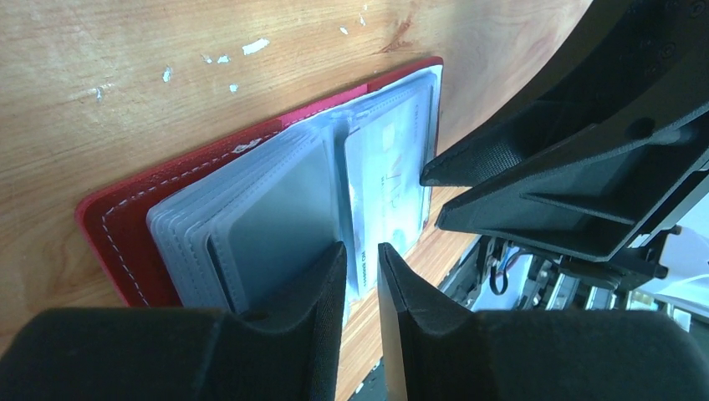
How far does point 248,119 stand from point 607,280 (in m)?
0.391

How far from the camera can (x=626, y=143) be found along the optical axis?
0.129 meters

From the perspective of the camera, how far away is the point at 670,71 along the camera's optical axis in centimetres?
12.7

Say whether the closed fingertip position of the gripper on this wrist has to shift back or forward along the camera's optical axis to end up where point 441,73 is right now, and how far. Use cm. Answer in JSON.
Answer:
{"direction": "forward", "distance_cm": 3.3}

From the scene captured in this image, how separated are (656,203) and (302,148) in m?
0.140

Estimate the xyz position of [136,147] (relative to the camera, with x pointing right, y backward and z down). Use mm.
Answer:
(-52, -83, -13)

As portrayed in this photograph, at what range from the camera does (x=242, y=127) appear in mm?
104

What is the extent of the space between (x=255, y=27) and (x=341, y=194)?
0.207ft

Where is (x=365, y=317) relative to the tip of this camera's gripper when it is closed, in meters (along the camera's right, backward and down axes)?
(0.003, -0.062, 0.048)

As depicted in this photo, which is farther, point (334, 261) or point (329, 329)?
point (334, 261)

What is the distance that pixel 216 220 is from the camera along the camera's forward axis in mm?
87

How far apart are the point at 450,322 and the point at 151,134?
7.9 centimetres

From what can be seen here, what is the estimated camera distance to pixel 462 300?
37.6 cm

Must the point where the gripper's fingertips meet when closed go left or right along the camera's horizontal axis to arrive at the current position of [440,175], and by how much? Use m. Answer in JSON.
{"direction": "right", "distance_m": 0.041}

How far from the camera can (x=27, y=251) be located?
0.237ft

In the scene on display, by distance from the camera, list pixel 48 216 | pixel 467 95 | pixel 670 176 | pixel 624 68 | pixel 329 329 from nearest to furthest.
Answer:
1. pixel 48 216
2. pixel 329 329
3. pixel 670 176
4. pixel 624 68
5. pixel 467 95

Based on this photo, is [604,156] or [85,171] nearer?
[85,171]

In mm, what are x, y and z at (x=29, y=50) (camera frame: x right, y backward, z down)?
(-59, -64, -27)

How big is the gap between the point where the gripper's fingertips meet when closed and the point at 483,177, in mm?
82

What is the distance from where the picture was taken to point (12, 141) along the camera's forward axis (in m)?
0.066

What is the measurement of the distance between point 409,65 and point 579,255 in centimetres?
11.7

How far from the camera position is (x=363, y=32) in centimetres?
13.3

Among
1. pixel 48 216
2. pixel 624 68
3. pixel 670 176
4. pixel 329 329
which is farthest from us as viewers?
pixel 624 68

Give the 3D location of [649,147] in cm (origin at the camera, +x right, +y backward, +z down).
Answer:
(11.5, -14.3, -2.3)

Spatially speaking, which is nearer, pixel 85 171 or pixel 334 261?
pixel 85 171

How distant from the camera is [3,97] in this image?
63 mm
